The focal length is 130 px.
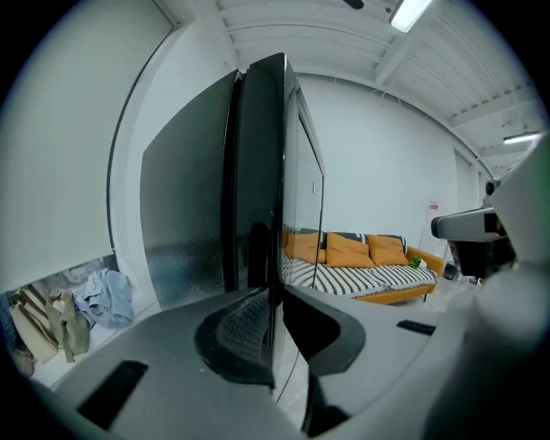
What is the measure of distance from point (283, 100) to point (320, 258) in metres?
1.29

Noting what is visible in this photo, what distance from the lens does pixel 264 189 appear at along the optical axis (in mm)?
96

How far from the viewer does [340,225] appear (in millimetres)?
1451

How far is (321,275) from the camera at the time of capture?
3.186 ft

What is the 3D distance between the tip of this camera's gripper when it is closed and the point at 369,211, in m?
1.75

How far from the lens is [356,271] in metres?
1.02

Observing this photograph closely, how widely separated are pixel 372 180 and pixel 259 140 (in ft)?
5.94

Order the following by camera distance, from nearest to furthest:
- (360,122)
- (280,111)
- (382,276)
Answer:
(280,111)
(382,276)
(360,122)

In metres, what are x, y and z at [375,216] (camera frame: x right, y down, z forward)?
(1.264, -0.049, 1.406)

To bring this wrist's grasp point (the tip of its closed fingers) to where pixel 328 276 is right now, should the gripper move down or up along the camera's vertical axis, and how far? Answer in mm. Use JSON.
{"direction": "down", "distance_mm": 395}

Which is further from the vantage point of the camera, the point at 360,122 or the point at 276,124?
the point at 360,122

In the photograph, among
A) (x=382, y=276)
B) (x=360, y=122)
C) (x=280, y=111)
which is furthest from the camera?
(x=360, y=122)

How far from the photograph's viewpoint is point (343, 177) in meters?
1.38

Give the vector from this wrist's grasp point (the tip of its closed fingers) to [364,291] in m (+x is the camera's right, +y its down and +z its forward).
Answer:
(0.648, 0.468, 0.661)

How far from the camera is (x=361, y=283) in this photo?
2.780 ft

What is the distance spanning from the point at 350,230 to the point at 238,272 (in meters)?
1.64

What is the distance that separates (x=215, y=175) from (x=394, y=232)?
2118 millimetres

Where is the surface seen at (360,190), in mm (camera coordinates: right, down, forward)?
(1032, -371, 1385)

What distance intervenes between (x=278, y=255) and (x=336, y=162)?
1.61 meters

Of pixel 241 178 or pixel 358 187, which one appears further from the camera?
pixel 358 187

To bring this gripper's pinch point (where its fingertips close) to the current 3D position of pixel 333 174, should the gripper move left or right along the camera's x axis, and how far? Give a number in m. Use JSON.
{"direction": "right", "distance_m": 0.671}

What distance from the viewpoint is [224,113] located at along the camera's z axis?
9.9 cm

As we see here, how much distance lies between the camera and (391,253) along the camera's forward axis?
113.6cm

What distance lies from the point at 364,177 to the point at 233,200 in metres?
1.76

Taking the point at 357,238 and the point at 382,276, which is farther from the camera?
the point at 357,238

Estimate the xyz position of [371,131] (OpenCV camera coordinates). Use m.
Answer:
(1.246, -1.154, 1.249)

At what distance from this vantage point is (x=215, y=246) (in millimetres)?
105
